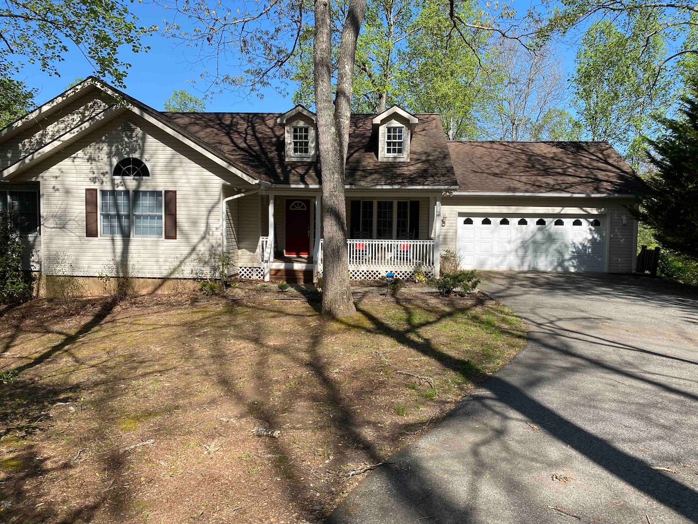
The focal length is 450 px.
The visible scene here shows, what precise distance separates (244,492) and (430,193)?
1186cm

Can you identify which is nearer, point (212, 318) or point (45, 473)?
point (45, 473)

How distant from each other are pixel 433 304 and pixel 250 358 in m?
5.14

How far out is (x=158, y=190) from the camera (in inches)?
505

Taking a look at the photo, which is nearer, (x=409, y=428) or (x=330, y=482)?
(x=330, y=482)

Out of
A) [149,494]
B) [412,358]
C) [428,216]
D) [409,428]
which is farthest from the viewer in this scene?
[428,216]

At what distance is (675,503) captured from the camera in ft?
11.2

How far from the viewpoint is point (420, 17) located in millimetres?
27391

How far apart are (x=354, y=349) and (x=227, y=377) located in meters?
2.18

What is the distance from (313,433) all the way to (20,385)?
508 centimetres

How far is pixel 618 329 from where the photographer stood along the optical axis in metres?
8.85

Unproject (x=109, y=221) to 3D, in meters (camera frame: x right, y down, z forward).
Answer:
(-6.94, -1.17, 12.91)

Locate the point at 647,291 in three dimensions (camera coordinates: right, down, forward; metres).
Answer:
(8.98, 0.88, 13.45)

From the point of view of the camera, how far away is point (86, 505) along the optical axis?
12.1 feet

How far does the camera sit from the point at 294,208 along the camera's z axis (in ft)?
53.9

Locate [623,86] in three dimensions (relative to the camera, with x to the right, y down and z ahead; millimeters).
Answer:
(17252, -11032, 28094)

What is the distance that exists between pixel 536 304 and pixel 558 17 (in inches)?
422

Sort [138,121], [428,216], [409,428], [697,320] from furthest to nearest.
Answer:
[428,216]
[138,121]
[697,320]
[409,428]

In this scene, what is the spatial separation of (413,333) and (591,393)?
3397mm

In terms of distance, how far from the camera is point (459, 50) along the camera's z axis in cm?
2889

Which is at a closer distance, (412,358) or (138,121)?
(412,358)

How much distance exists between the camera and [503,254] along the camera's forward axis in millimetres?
17531

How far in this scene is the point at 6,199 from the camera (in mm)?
13305
